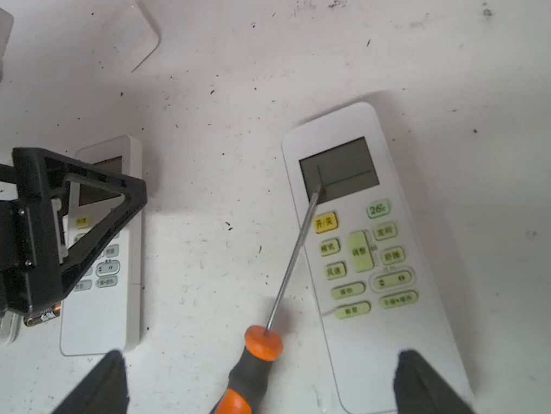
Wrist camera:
Seen from the camera, to align the gripper with the white remote control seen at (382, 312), should I move the white remote control left or right?

Left.

For the longest reach from an image edge to the white remote control, should the arm enter from the left or right edge?

Left.

